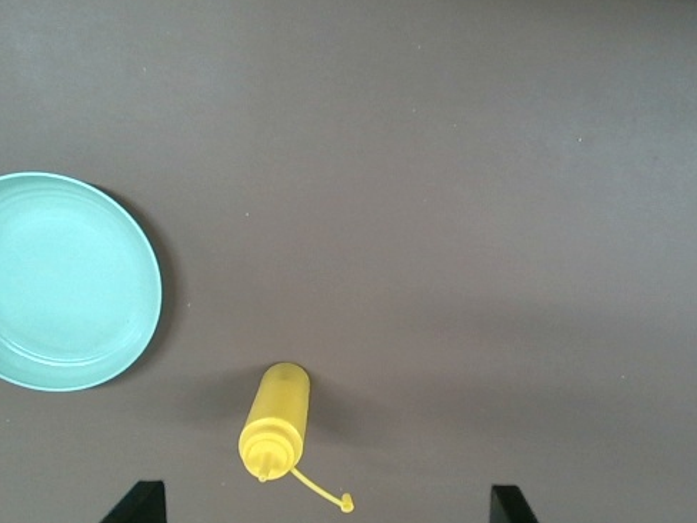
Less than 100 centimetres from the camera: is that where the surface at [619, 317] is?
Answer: yes
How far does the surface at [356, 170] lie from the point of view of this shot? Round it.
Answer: 51 centimetres
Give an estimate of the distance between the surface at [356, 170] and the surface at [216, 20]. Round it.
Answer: 17 centimetres
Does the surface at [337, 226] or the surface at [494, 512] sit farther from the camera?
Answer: the surface at [337, 226]
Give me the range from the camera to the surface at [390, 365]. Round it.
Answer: 54 centimetres
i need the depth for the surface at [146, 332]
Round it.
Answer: 51 centimetres
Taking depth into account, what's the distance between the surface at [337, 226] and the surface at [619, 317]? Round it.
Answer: 30 centimetres
